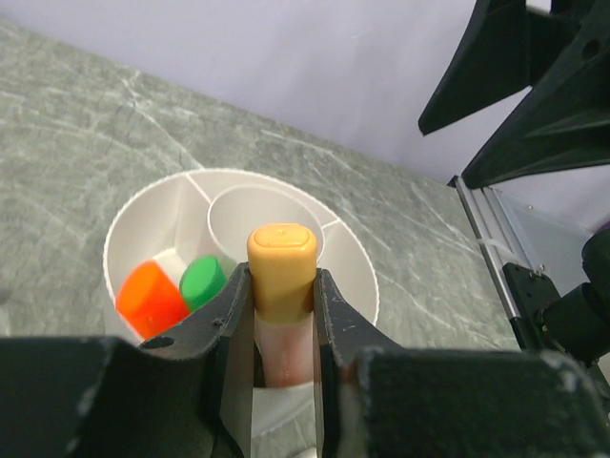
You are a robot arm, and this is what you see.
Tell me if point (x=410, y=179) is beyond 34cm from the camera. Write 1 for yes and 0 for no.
1
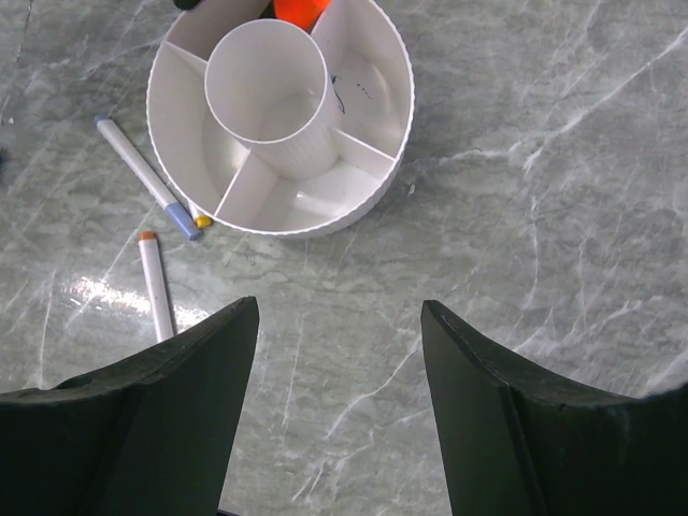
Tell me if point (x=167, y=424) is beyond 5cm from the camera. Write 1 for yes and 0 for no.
1
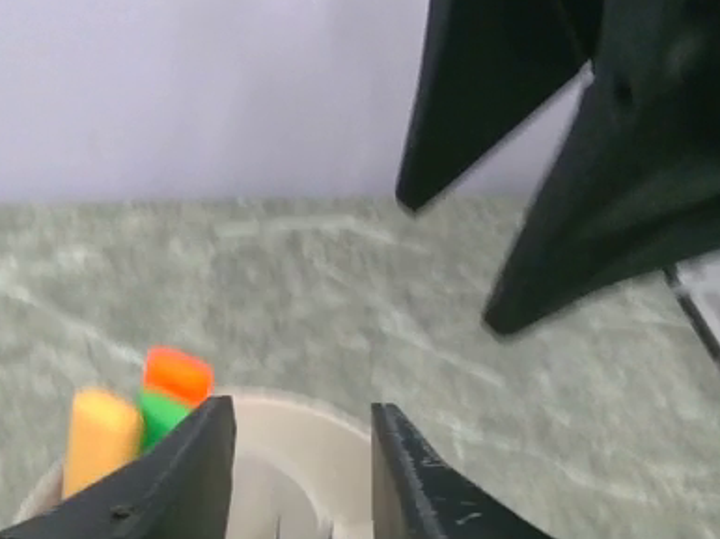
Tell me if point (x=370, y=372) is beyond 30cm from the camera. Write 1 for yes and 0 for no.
1
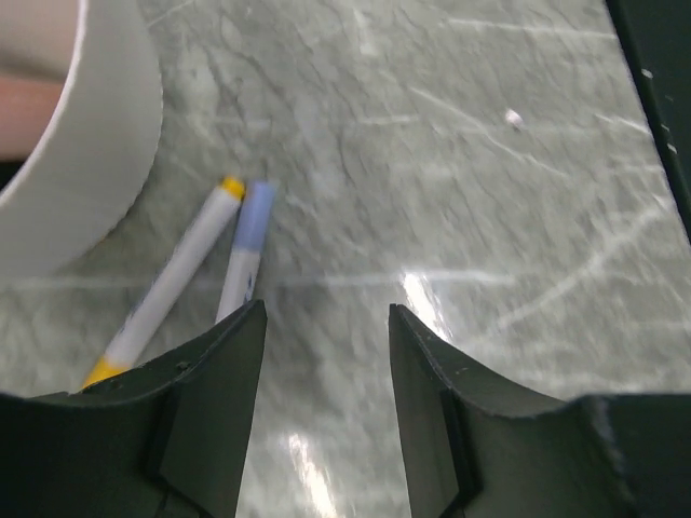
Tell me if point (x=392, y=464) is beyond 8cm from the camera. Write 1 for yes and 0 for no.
1
